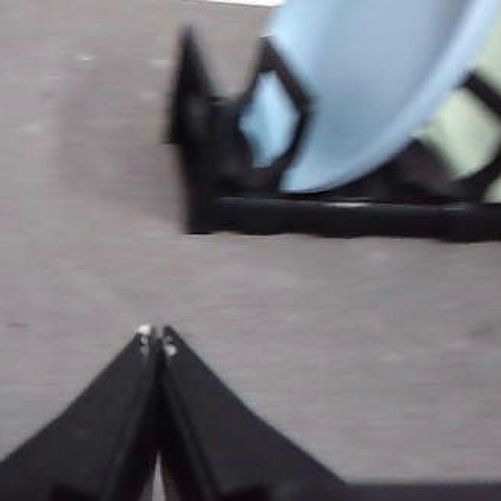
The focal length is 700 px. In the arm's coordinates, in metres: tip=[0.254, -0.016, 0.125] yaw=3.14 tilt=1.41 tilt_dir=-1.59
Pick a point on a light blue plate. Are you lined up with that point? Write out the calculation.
Light blue plate: at (383, 22)
Where the gripper would land if lowered vertically: below the image
Offset right in the image ≈ 0.129 m
Offset up in the image ≈ 0.291 m
Image right, in the arm's axes = (cos(yaw), sin(yaw)) = (cos(3.14), sin(3.14)) = (-1.000, 0.002)
Image up, in the arm's axes = (-sin(yaw), cos(yaw)) = (-0.002, -1.000)
Move = offset right × image right + offset up × image up = 0.129 × (-1.000, 0.002) + 0.291 × (-0.002, -1.000) = (-0.130, -0.291) m
Target = tip + move = (0.254, -0.016) + (-0.130, -0.291) = (0.124, -0.307) m
Distance to move = √((-0.130)² + (-0.291)²) = 0.319 m
Lined up (within 0.02 m)? 0.319 ≥ 0.02, so no
